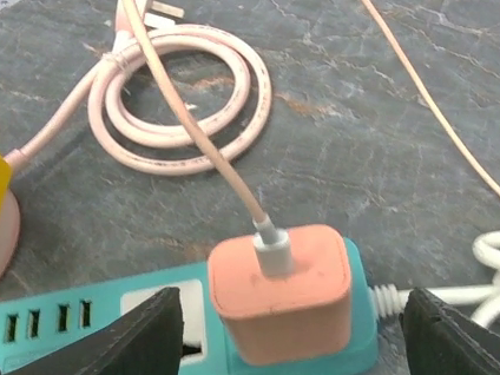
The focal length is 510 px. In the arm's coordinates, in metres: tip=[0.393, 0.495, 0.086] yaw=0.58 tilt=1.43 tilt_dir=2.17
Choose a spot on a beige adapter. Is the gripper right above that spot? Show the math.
Beige adapter: at (284, 314)
Going straight down, the gripper lands at: (292, 297)
Gap right in the image ~ -0.002 m
Gap up in the image ~ -0.005 m
Image right, in the arm's axes = (cos(yaw), sin(yaw)) = (cos(0.58), sin(0.58)) = (0.836, 0.548)
Image up, in the arm's axes = (-sin(yaw), cos(yaw)) = (-0.548, 0.836)
Move = gap right * image right + gap up * image up = -0.002 * (0.836, 0.548) + (-0.005) * (-0.548, 0.836) = (0.001, -0.005) m
Goal = tip + move = (0.393, 0.495) + (0.001, -0.005) = (0.394, 0.490) m
Length of the move = sqrt(0.001**2 + (-0.005)**2) = 0.005 m
Lined up (within 0.02 m)? 0.005 < 0.02, so yes
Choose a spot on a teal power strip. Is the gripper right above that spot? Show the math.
Teal power strip: at (27, 327)
Going straight down, the gripper lands at: (292, 297)
Gap right in the image ~ -0.112 m
Gap up in the image ~ 0.011 m (as if seen from straight overhead; perspective puts the point's pixel below the landing spot)
Image right, in the arm's axes = (cos(yaw), sin(yaw)) = (cos(0.58), sin(0.58)) = (0.836, 0.548)
Image up, in the arm's axes = (-sin(yaw), cos(yaw)) = (-0.548, 0.836)
Move = gap right * image right + gap up * image up = -0.112 * (0.836, 0.548) + 0.011 * (-0.548, 0.836) = (-0.100, -0.052) m
Goal = tip + move = (0.393, 0.495) + (-0.100, -0.052) = (0.293, 0.443) m
Length of the move = sqrt((-0.100)**2 + (-0.052)**2) = 0.113 m
Lined up (within 0.02 m)? 0.113 >= 0.02, so no
